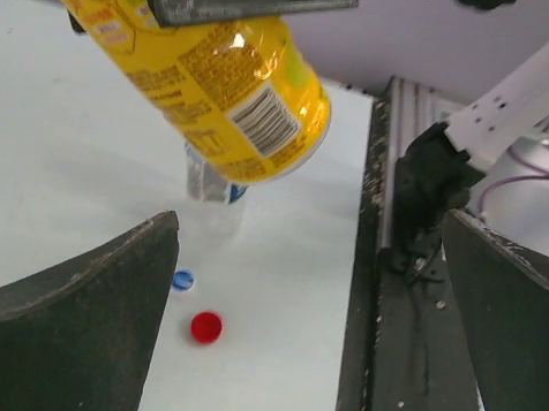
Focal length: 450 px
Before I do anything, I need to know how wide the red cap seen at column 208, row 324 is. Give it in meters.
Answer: The red cap seen at column 208, row 324: about 0.031 meters.
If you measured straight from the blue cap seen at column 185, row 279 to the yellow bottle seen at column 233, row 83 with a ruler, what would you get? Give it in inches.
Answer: ~14.1 inches
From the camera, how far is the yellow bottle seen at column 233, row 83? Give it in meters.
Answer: Somewhere near 0.176 meters.
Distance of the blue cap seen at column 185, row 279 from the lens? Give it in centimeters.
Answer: 48.1 centimeters or so.
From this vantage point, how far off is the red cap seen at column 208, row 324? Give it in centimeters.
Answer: 46.2 centimeters from the camera.
